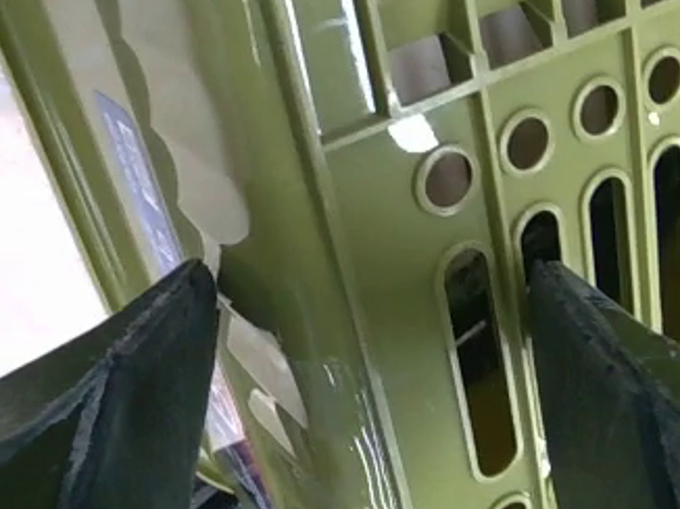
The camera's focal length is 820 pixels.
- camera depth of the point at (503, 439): 6.0 in
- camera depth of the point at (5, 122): 9.3 in
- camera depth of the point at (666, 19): 5.1 in
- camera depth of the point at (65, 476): 3.3 in
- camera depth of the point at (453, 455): 5.8 in
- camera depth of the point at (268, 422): 6.3 in
